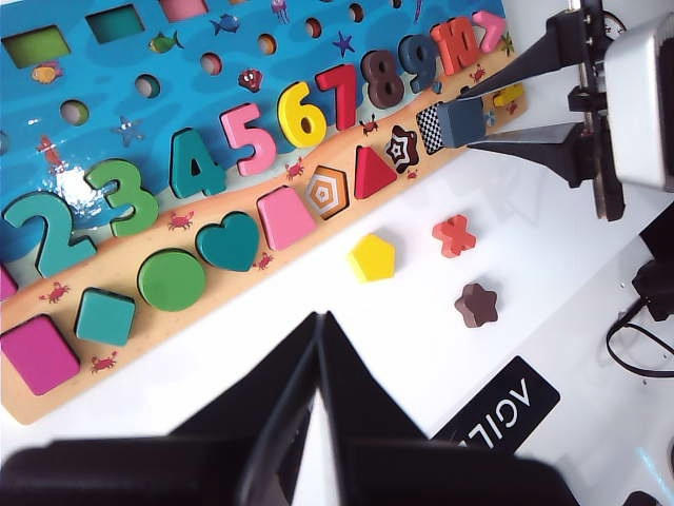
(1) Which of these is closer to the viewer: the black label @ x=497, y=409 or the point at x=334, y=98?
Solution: point at x=334, y=98
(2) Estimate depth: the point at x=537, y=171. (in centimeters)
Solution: 43.8
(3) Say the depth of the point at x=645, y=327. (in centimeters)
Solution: 52.5
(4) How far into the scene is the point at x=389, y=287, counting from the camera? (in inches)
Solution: 13.7
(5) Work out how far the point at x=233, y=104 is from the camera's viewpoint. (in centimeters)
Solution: 27.9
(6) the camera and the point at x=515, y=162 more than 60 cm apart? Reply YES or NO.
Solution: NO
